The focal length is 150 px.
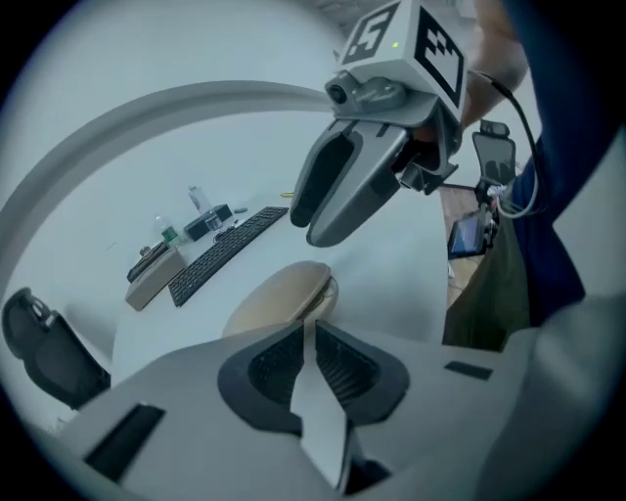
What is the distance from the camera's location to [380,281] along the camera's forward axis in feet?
0.686

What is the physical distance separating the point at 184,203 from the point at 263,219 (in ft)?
1.773

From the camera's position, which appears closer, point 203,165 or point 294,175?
point 203,165

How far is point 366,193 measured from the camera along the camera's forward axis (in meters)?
0.104

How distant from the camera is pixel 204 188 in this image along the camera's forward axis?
2.240ft

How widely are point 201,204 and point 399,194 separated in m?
0.753

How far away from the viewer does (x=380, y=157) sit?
0.305ft

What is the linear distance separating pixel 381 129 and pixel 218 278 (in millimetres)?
398

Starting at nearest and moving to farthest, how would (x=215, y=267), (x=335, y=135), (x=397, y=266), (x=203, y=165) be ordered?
(x=335, y=135) < (x=397, y=266) < (x=215, y=267) < (x=203, y=165)

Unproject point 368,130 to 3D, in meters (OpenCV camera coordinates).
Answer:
(0.046, -0.099, 0.101)

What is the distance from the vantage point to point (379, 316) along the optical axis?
16.9cm

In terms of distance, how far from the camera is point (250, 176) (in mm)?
878

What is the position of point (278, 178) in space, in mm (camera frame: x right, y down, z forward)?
(-265, -529, 1042)

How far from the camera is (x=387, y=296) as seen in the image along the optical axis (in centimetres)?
18.7

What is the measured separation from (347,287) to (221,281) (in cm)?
27.9

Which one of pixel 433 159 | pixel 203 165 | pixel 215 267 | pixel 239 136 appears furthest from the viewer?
pixel 239 136

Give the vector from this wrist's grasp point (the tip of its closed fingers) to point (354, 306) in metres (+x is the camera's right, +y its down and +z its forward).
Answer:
(0.048, 0.026, 0.079)

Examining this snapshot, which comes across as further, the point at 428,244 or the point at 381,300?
the point at 428,244

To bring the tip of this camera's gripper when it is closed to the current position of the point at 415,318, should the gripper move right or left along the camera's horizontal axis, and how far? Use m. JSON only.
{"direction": "right", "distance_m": 0.119}

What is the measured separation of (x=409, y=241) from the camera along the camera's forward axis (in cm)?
25.4

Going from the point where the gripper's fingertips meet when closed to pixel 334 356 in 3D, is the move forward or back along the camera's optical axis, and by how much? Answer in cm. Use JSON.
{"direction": "back", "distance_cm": 4.6}

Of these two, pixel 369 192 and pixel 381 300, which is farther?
pixel 381 300

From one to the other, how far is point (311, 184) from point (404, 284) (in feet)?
0.609

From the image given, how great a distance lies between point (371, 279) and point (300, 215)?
0.484 feet

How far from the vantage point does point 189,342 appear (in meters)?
0.190

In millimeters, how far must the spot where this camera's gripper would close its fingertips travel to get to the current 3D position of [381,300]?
114

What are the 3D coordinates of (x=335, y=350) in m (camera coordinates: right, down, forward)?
(0.011, 0.050, 0.063)
